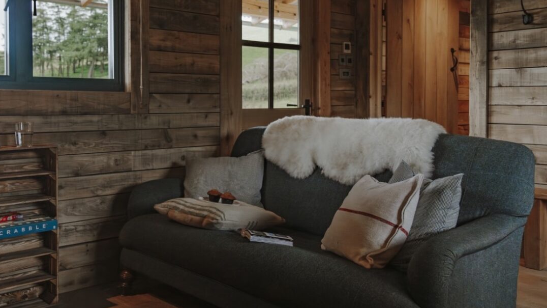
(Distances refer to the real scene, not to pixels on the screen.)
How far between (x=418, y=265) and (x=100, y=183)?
2065 mm

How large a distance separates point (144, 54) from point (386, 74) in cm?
237

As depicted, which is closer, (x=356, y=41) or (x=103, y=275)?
(x=103, y=275)

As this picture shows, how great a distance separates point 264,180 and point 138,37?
1129 millimetres

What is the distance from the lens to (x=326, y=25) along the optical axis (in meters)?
4.77

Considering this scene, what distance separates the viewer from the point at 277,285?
229cm

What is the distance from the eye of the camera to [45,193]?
10.2ft

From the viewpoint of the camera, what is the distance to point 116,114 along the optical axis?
3.41 m

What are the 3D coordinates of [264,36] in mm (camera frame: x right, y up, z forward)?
(-67, 851, 4296)

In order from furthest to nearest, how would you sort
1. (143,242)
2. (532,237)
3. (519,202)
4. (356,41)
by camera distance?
(356,41) → (532,237) → (143,242) → (519,202)

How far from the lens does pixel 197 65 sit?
149 inches

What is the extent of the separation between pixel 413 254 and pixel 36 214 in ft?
6.62

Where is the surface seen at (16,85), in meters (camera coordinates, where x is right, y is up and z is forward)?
(-1.35, 0.36, 3.03)

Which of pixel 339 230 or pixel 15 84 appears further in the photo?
pixel 15 84

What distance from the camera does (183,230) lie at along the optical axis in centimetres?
285

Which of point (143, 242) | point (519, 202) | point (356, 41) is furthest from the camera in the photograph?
point (356, 41)

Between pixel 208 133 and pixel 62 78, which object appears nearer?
pixel 62 78

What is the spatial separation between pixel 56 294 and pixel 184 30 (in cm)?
176

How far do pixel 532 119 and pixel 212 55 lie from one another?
2.12m

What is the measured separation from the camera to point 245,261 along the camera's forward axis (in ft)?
8.01

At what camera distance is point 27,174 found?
2883mm

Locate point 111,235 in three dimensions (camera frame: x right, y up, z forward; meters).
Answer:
(-0.97, -0.49, 3.46)

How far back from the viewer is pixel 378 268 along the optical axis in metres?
2.22
